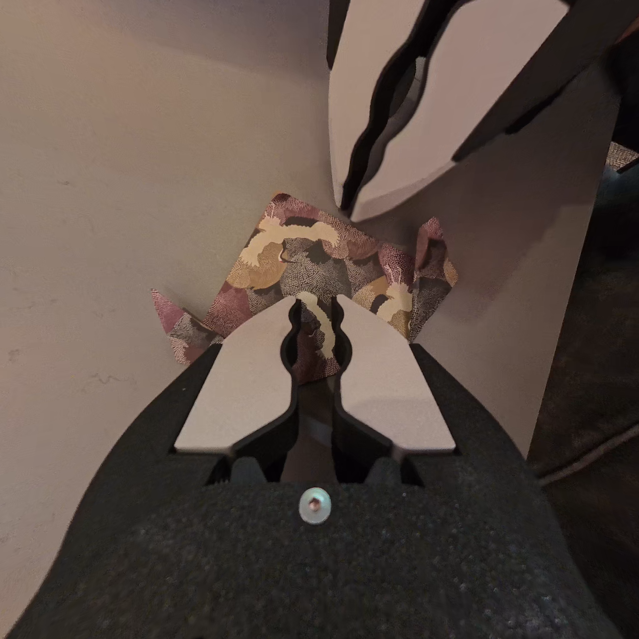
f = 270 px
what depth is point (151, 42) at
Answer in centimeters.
16
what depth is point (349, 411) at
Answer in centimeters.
7
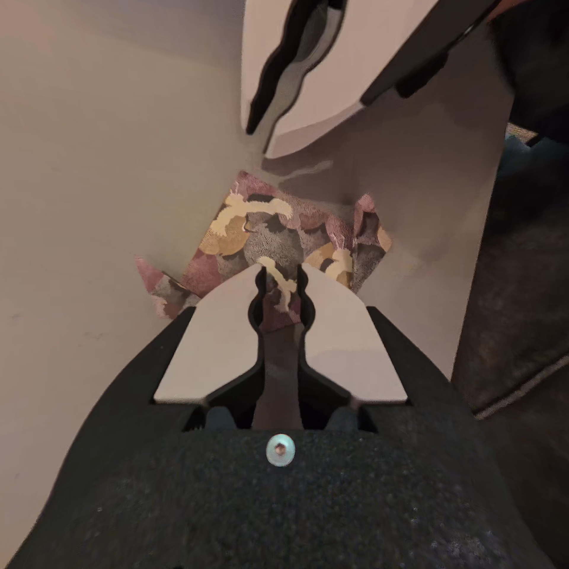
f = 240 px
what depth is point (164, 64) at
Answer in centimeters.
17
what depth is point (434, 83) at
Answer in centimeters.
17
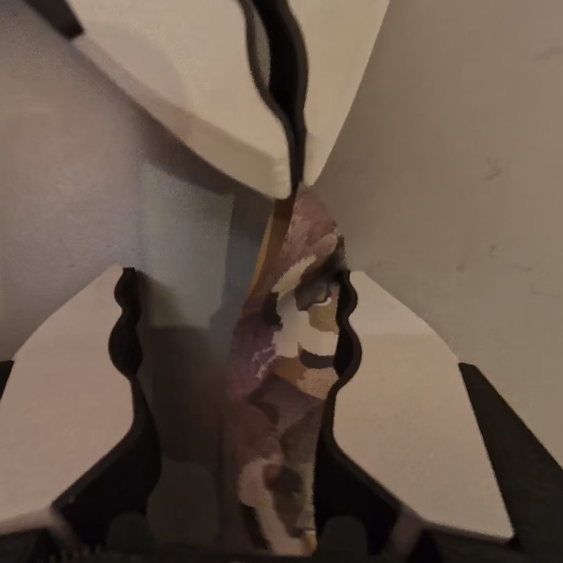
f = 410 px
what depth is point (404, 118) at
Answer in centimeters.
15
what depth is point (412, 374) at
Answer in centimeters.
9
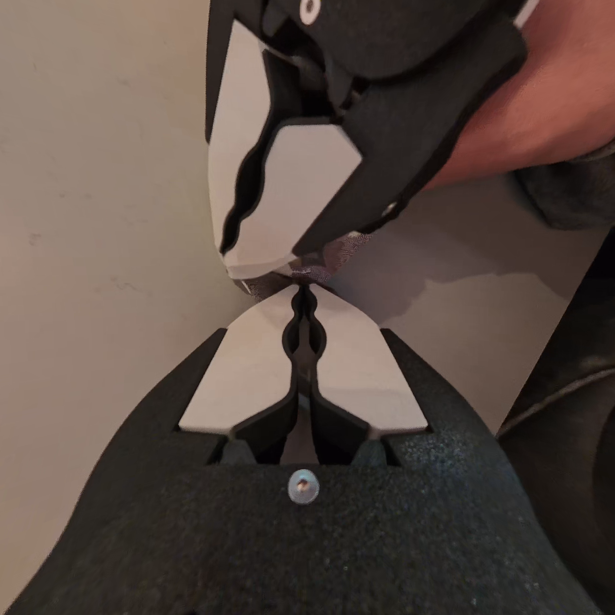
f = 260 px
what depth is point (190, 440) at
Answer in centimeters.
6
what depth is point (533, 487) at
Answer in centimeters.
15
